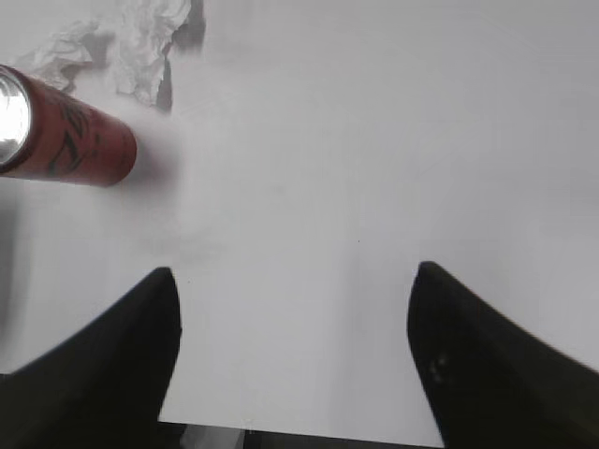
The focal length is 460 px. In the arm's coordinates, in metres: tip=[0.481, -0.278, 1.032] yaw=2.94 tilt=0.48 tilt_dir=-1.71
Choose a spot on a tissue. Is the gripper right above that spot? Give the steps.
Tissue: at (63, 50)
Spot straight below the gripper: (302, 255)
Gap right in the image ≈ -0.173 m
Gap up in the image ≈ 0.151 m
Image right, in the arm's axes = (cos(yaw), sin(yaw)) = (cos(2.94), sin(2.94)) = (-0.980, 0.200)
Image up, in the arm's axes = (-sin(yaw), cos(yaw)) = (-0.200, -0.980)
Move = gap right × image right + gap up × image up = -0.173 × (-0.980, 0.200) + 0.151 × (-0.200, -0.980) = (0.139, -0.183) m
Goal = tip + move = (0.481, -0.278) + (0.139, -0.183) = (0.620, -0.461) m
Length of the move = √(0.139² + (-0.183)²) = 0.230 m
Lined up (within 0.02 m)? 0.230 ≥ 0.02, so no
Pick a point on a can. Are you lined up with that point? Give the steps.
Can: at (57, 137)
Spot straight below the gripper: (302, 255)
Gap right in the image ≈ -0.130 m
Gap up in the image ≈ 0.069 m
Image right, in the arm's axes = (cos(yaw), sin(yaw)) = (cos(2.94), sin(2.94)) = (-0.980, 0.200)
Image up, in the arm's axes = (-sin(yaw), cos(yaw)) = (-0.200, -0.980)
Move = gap right × image right + gap up × image up = -0.130 × (-0.980, 0.200) + 0.069 × (-0.200, -0.980) = (0.114, -0.094) m
Goal = tip + move = (0.481, -0.278) + (0.114, -0.094) = (0.595, -0.372) m
Length of the move = √(0.114² + (-0.094)²) = 0.148 m
Lined up (within 0.02 m)? 0.148 ≥ 0.02, so no
